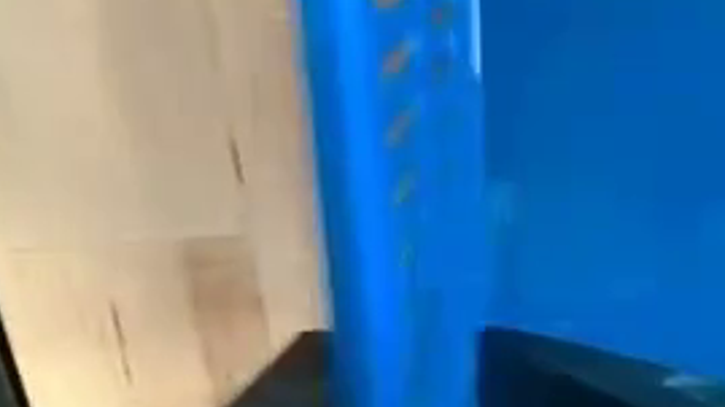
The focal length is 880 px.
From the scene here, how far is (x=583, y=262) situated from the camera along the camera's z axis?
0.144 metres

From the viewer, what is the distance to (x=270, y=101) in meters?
0.142

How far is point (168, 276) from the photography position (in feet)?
0.517

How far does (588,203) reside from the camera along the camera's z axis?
0.458 feet

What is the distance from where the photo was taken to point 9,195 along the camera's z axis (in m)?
0.155

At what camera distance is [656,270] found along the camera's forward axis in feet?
0.470

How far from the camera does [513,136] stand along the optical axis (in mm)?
136

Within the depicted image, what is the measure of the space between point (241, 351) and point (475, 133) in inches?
2.43

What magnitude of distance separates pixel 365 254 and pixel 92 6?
0.082 metres

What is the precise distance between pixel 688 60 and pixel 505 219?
3.6cm

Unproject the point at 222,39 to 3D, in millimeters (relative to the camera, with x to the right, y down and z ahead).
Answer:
(-22, -26, 139)

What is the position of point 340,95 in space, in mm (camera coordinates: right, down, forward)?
(-2, -9, 77)

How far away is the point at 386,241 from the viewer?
8.4 centimetres

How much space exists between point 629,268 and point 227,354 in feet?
0.241

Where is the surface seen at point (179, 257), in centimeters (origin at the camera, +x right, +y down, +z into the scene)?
(-3.3, 1.0, 15.6)

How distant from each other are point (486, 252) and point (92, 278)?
0.237ft

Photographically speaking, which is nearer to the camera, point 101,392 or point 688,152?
point 688,152

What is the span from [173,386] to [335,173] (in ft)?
0.332

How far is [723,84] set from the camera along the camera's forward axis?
0.130m
